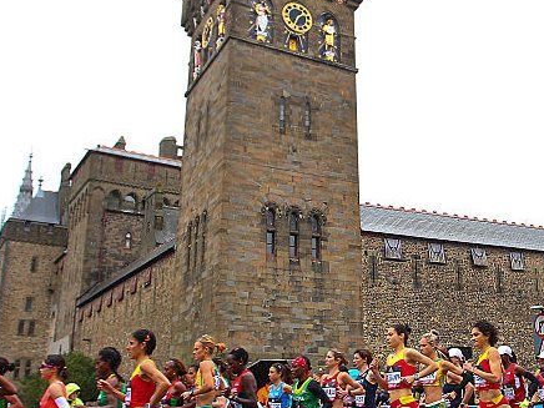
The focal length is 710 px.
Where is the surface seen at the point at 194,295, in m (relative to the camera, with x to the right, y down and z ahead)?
(-2.72, 3.24, 25.60)

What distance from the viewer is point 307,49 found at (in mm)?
27928

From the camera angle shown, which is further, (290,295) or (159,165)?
(159,165)

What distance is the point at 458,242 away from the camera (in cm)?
3324

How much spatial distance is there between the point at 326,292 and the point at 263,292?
7.91 ft

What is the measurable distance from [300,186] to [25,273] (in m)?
35.3

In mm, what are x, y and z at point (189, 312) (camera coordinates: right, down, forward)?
(-2928, 3893, 25851)

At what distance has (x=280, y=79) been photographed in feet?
88.3

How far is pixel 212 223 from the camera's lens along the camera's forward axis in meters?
25.0

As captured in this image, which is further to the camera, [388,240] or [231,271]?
[388,240]

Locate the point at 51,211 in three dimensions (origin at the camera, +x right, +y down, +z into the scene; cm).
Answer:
(-1814, 62, 6104)

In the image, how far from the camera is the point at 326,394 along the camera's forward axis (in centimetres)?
935

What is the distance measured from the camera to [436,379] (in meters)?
8.89

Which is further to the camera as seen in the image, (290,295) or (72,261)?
(72,261)

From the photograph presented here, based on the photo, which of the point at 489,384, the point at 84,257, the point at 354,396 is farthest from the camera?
the point at 84,257

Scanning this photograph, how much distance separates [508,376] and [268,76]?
17763mm

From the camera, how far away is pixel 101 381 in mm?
8404

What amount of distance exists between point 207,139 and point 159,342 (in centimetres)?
946

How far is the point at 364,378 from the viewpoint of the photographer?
447 inches

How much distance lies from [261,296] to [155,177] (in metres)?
31.0

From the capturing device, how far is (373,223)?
32873 millimetres

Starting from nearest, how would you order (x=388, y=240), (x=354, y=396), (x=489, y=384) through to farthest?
(x=489, y=384), (x=354, y=396), (x=388, y=240)

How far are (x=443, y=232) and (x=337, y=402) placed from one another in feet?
86.7
